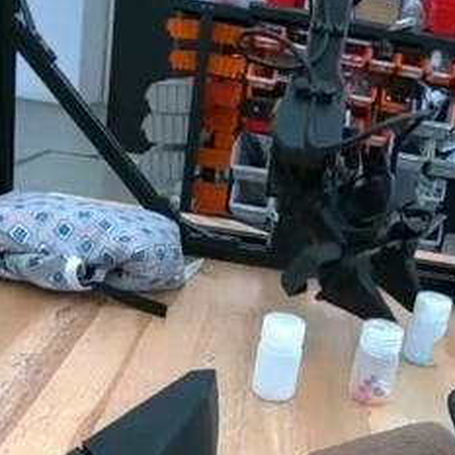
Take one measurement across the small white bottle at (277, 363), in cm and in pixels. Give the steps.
True size ≈ 6.6 cm
Edges: (271, 399), (287, 312)
Apparent size = √((287 - 271)² + (399 - 312)²) = 88 px
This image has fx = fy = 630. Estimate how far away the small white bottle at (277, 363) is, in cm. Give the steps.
Depth = focal length · true size / apparent size = 630 · 6.6 / 88 = 47.2 cm
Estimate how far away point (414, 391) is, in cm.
52.4
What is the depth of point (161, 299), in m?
0.622
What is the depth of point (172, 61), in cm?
271.3
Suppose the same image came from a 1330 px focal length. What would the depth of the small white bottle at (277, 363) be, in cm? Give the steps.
Depth = focal length · true size / apparent size = 1330 · 6.6 / 88 = 99.8 cm
